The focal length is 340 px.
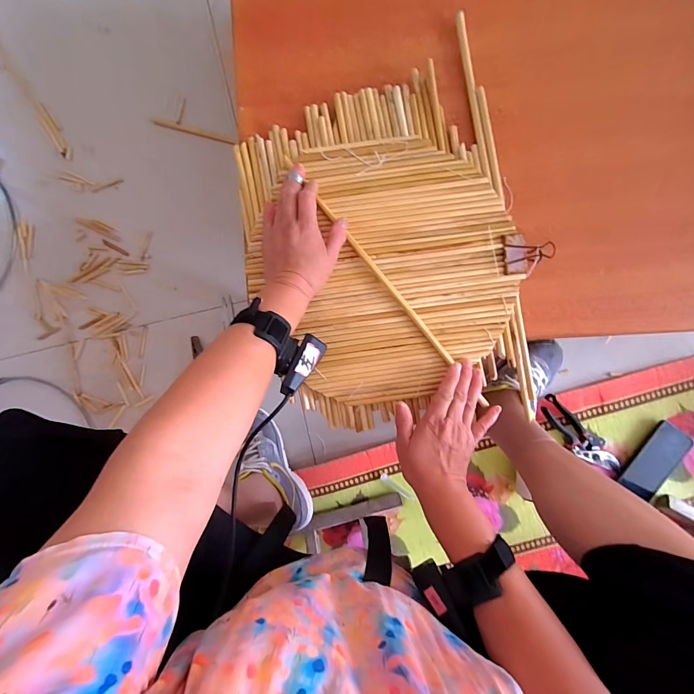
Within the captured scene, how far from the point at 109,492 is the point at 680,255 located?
65.9 centimetres

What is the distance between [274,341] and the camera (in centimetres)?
35.0

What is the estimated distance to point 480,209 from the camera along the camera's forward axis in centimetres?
42.5

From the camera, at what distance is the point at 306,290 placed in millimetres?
406

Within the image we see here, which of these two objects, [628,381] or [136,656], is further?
[628,381]

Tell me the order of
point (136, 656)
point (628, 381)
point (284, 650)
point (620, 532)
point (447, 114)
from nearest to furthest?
point (136, 656)
point (284, 650)
point (620, 532)
point (447, 114)
point (628, 381)

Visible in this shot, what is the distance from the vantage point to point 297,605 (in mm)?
248

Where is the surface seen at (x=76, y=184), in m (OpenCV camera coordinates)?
(-0.598, -0.359, 0.741)

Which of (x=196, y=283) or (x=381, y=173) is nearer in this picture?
(x=381, y=173)

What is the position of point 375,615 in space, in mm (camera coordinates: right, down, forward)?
(23, 216, 272)

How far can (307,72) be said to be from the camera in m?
0.456

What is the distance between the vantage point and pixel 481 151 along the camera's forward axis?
43.4 centimetres

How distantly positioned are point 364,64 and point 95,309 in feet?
2.284

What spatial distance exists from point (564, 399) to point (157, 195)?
0.948m

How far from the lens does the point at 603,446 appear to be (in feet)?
2.172

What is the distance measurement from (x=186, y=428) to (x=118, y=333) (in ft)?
1.966

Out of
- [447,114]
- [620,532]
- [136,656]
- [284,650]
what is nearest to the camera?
[136,656]

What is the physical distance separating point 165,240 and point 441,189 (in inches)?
23.19

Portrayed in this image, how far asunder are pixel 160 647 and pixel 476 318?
1.373 feet

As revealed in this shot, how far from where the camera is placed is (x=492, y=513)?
0.679 meters

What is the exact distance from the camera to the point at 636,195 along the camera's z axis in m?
0.431

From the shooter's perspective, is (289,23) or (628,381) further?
(628,381)

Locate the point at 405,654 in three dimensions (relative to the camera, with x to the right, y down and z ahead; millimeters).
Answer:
(39, 209, 229)
